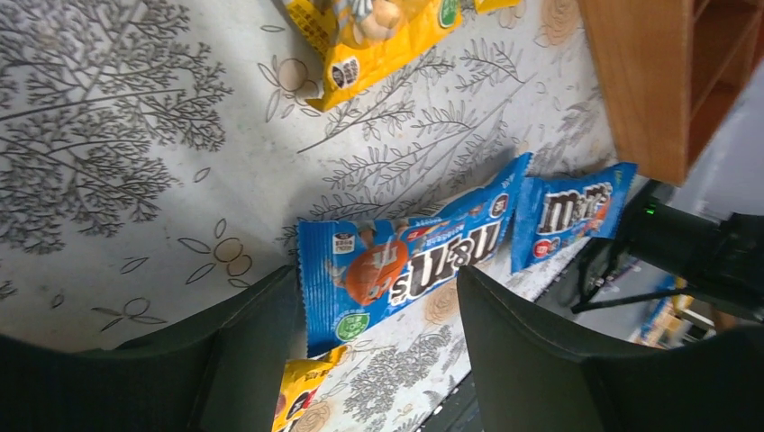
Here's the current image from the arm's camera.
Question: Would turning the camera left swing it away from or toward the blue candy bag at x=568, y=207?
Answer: away from

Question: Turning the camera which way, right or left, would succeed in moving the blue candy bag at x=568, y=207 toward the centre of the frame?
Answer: right

